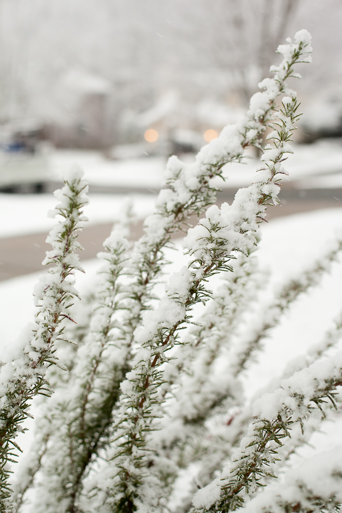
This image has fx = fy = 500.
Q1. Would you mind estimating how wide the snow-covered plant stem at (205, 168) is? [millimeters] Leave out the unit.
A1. 43

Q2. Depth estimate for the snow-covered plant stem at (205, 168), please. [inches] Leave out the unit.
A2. 15.7

